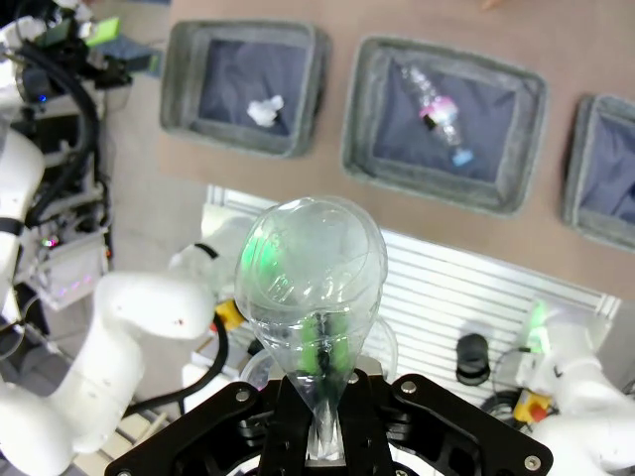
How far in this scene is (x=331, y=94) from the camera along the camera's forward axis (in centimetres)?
57.8

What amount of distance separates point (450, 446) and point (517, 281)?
29.44 inches

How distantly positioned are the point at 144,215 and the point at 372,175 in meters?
1.792

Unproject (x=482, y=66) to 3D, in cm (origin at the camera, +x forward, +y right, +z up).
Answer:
(46.6, 25.4, 27.4)

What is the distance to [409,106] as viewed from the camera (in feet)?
1.767

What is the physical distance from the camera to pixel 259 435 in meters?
0.101

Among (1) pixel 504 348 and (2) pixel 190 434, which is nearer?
(2) pixel 190 434

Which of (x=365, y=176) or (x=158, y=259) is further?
(x=158, y=259)

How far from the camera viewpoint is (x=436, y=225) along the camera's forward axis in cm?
59.4

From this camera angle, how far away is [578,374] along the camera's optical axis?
52.1cm

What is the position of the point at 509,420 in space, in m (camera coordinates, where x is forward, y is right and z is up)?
(0.791, 0.514, -0.461)

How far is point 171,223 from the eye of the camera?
1938 millimetres

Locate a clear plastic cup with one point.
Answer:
(310, 279)

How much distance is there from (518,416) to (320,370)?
906 mm

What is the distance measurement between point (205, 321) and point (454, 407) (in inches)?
20.91

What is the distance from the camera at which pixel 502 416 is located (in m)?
0.800

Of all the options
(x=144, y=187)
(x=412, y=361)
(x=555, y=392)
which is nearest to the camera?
(x=555, y=392)

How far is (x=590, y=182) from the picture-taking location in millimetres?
469
